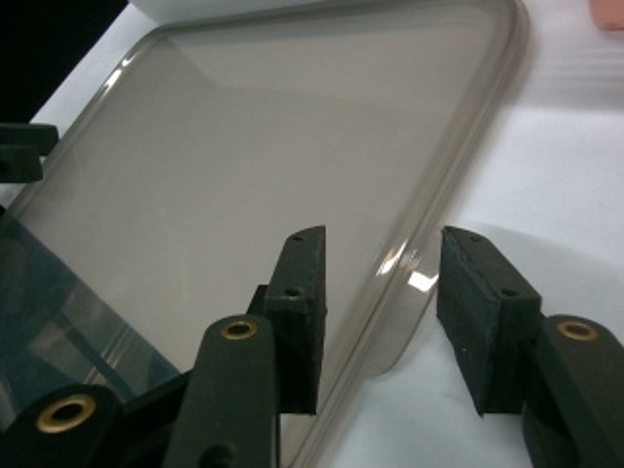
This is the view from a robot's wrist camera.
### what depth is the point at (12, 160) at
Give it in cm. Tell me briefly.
27.2 cm, roughly.

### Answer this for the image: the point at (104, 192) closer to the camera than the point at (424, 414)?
no

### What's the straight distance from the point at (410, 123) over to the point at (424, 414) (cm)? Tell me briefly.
Around 9.4 cm.

